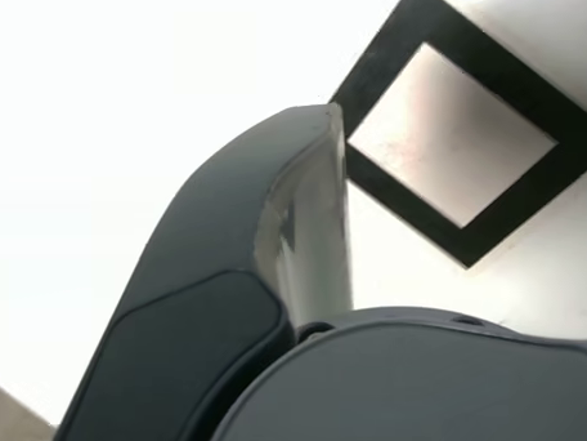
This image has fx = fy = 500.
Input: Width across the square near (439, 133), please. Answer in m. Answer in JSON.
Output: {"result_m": 0.071}
